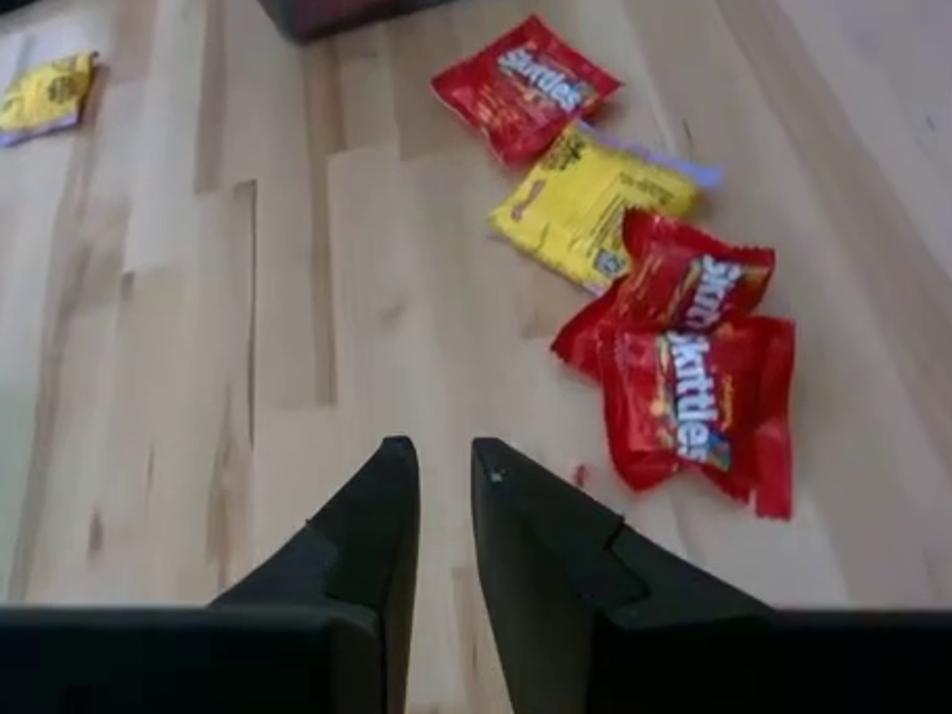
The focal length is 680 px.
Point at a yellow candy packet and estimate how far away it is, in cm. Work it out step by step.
Pixel: (597, 176)
Edge pixels: (546, 265), (647, 150)
Size in the image = sqrt((647 - 546)**2 + (265 - 150)**2) = 153 px
Actual size ~ 7.2 cm
Depth = focal length * actual size / size in the image = 680 * 7.2 / 153 = 32.0 cm
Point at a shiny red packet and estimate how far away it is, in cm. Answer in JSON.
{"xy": [695, 281], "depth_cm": 26.6}
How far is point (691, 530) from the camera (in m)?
0.248
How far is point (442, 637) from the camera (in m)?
0.258
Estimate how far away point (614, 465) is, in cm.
25.9
